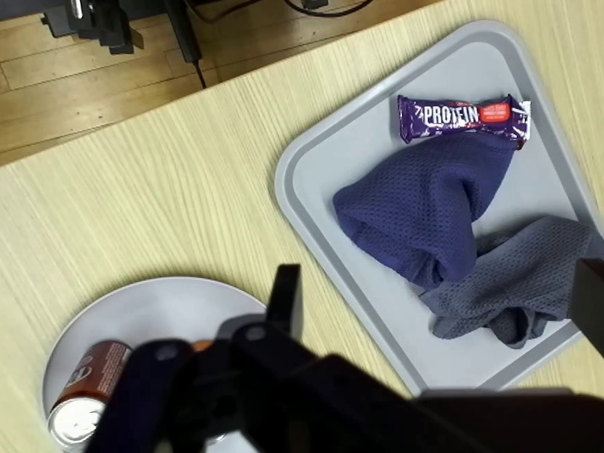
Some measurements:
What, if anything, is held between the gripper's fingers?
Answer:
Nothing
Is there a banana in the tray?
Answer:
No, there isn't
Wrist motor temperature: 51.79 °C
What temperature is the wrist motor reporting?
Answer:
51.79 °C
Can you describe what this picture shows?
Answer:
A dark gripper is over a light wooden table with a gray tray holding a purple protein bar and navy and gray cloths, beside a round plate with a drink can on it.
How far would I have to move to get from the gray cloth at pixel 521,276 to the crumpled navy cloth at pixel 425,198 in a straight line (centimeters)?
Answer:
approx. 14.0 cm
